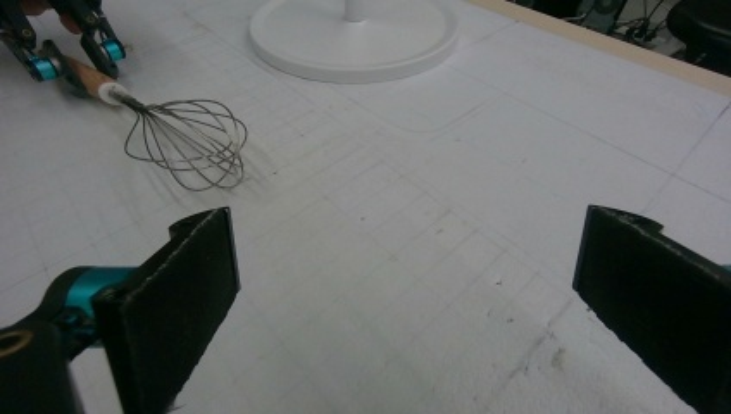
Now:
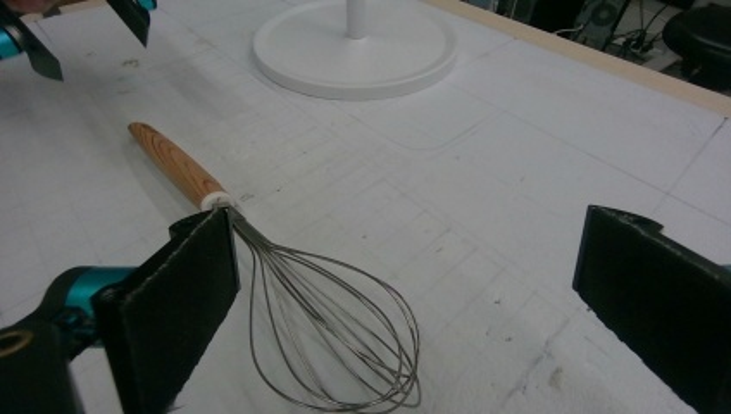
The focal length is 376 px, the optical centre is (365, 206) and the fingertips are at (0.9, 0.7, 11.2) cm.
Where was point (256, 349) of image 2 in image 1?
[250, 335]
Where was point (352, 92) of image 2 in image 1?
[350, 75]
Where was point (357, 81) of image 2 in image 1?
[356, 64]
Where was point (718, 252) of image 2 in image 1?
[722, 237]
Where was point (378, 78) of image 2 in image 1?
[377, 61]
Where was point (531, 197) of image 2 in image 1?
[534, 179]
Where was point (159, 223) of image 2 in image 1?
[154, 206]
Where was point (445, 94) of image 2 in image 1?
[445, 76]
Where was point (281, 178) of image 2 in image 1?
[278, 161]
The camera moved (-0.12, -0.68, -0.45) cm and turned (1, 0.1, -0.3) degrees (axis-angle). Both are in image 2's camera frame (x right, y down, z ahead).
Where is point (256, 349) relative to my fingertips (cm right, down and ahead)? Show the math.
Same point in image 1: (250, 335)
Lens distortion: small
With the camera's turn undone = (250, 335) rotated by (-1, -0.1, 0.3) degrees = (248, 342)
Parallax in x = 248 - 256 = -8 px, too small to triangulate
Depth ≈ 17.4 cm
Right of the camera = (x - centre x) · depth / focal length = (256 - 365) · 17.4 / 376 = -5.0 cm
Down from the camera = (y - centre y) · depth / focal length = (349 - 206) · 17.4 / 376 = 6.6 cm
From the fingertips = (right, down, depth) - fingertips = (-5.0, 6.6, 17.4) - (0.9, 0.7, 11.2) = (-5.9, 5.9, 6.2) cm
Between the fingers? no
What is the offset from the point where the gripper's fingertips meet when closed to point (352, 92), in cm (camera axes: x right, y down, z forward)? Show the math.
Same point in image 1: (350, 75)
Lens distortion: small
With the camera's turn undone = (350, 75) rotated by (-1, -0.1, 0.3) degrees = (350, 82)
Parallax in y = 82 - 92 = -10 px
Pixels from centre = 82 - 206 = -124 px
Depth = (focal length · move down - pixels from centre · move ahead) / parallax = (376 · (-0.68) - (-124) · (-0.45)) / (-10) = (-255.68 - 55.8) / (-10) = -311.48 / (-10) = 31.1 cm
Right of the camera = (x - centre x) · depth / focal length = (352 - 365) · 31.1 / 376 = -1.1 cm
Down from the camera = (y - centre y) · depth / focal length = (92 - 206) · 31.1 / 376 = -9.4 cm
From the fingertips = (right, down, depth) - fingertips = (-1.1, -9.4, 31.1) - (0.9, 0.7, 11.2) = (-2.0, -10.1, 19.9) cm
Between the fingers? no
